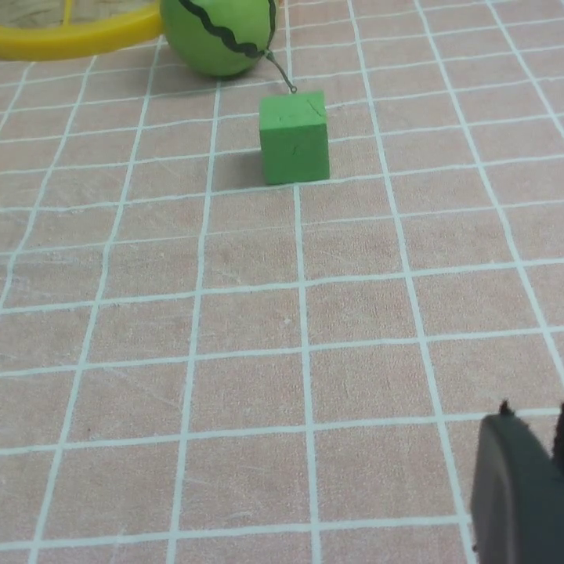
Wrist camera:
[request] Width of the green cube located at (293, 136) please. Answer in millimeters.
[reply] 36 millimeters.
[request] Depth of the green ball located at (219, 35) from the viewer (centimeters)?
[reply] 45.1 centimeters.
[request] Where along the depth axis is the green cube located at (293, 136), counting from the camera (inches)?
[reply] 14.9 inches.
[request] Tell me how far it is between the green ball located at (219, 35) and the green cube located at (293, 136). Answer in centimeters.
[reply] 11.6 centimeters.
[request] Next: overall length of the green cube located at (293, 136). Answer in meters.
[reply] 0.051 meters.
